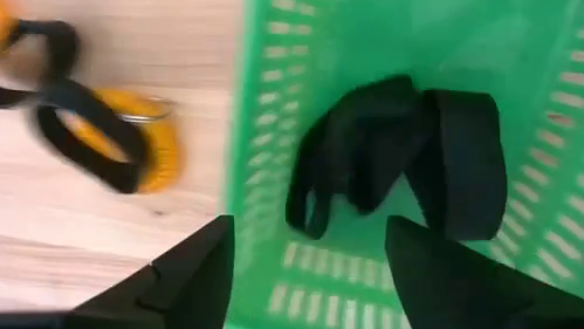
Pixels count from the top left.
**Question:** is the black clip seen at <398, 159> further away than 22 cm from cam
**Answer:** Nope.

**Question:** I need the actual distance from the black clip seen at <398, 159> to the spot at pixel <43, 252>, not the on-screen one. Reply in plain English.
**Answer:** About 20.7 cm, straight-line.

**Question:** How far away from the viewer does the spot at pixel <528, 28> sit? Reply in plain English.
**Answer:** The camera is 13.6 cm from the spot at pixel <528, 28>.

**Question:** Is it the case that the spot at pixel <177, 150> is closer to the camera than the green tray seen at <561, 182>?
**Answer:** Nope.

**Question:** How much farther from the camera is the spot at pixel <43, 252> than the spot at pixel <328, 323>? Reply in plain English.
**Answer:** It's 7.5 cm farther away.

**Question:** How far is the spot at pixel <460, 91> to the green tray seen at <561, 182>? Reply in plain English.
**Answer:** It comes to 4.5 cm.

